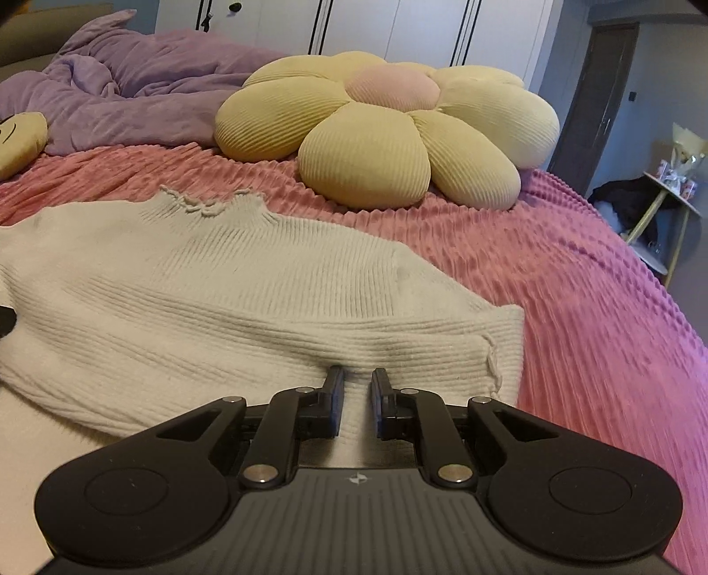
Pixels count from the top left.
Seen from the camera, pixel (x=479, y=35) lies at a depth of 1278 mm.
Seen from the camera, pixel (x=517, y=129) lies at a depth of 397 mm.
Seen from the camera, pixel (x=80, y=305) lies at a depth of 132 mm.
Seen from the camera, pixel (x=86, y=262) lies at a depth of 167 mm.
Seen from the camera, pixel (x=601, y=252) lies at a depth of 361 mm.
